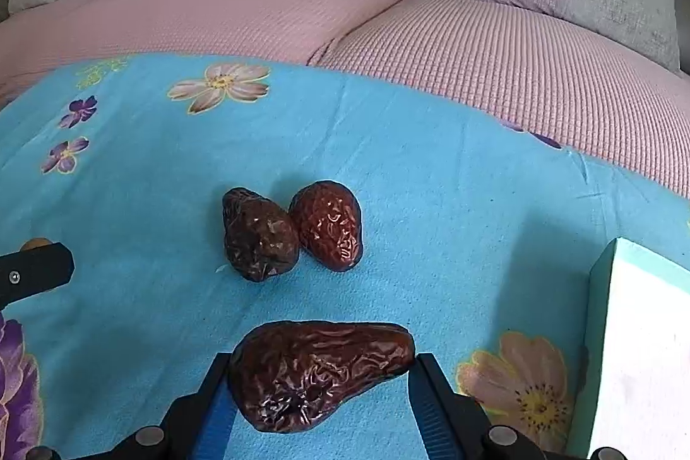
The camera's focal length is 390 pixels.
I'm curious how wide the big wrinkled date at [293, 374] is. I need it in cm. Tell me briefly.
Probably around 2.9 cm.

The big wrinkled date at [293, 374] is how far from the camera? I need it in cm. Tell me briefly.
Its depth is about 9.8 cm.

